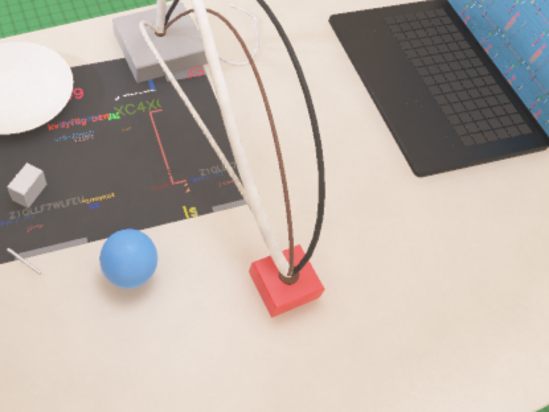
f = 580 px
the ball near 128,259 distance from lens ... 629mm
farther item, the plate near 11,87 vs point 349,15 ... point 349,15
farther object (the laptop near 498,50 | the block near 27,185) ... the laptop
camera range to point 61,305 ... 654mm
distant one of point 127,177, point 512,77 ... point 512,77
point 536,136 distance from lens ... 887mm
